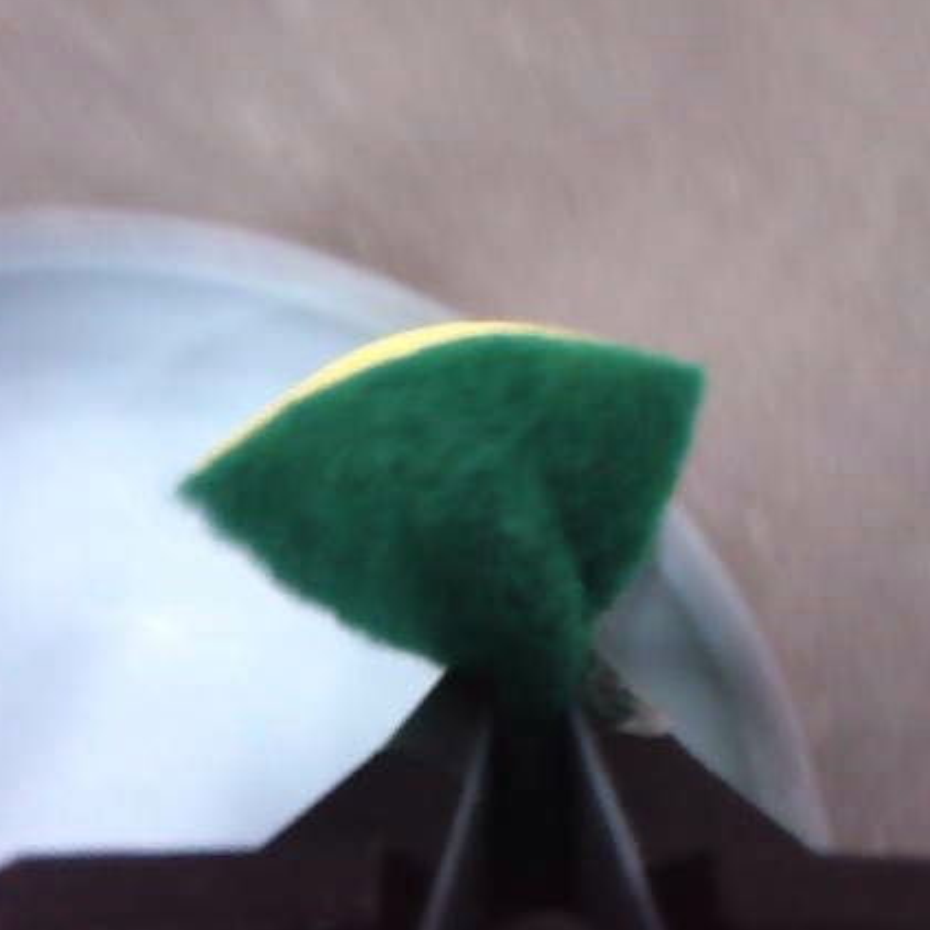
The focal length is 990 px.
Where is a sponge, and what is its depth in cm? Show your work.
Position in the image: (459, 485)
Edges: (290, 390), (639, 556)
Apparent size = sqrt((639 - 290)^2 + (556 - 390)^2) = 386 px
Physical size ≈ 4.4 cm
Depth = focal length * physical size / apparent size = 990 * 4.4 / 386 = 11.3 cm
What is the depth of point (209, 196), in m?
0.394
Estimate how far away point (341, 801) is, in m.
0.088
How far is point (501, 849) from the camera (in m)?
0.112
